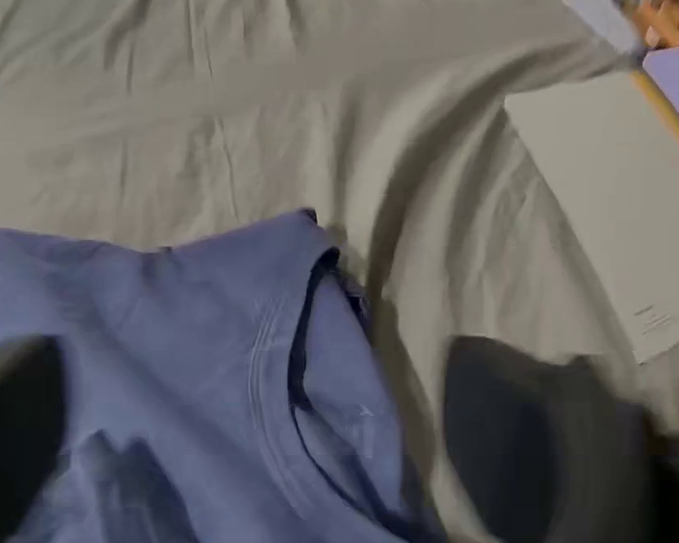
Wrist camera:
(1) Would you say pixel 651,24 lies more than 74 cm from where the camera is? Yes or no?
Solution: No.
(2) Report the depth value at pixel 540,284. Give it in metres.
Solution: Approximately 0.270 m.
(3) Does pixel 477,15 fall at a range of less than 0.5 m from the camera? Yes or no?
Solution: Yes.
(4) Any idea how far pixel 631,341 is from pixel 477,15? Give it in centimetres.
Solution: Approximately 30.9 cm.
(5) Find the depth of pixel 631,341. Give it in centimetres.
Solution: Approximately 25.2 cm.
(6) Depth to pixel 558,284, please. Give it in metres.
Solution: Approximately 0.269 m.
